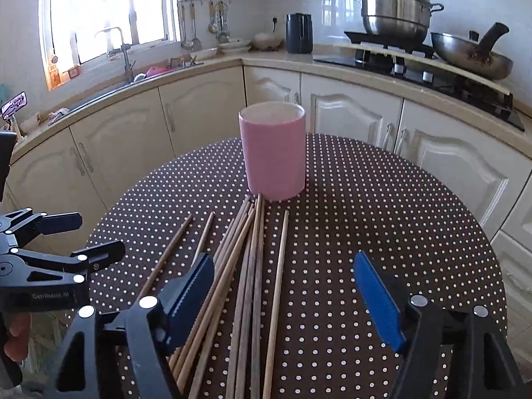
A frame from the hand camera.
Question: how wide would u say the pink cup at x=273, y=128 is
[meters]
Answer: I'd say 0.079 m.

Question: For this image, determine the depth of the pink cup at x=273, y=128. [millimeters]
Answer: Roughly 260 mm from the viewpoint.

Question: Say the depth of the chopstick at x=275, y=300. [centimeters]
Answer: 19.6 cm from the camera.

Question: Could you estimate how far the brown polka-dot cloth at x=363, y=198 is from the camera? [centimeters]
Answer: I'd say 30.8 cm.

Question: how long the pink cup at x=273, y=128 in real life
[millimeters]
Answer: Looks like 138 mm.

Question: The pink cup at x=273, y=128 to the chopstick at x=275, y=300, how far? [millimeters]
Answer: ~182 mm

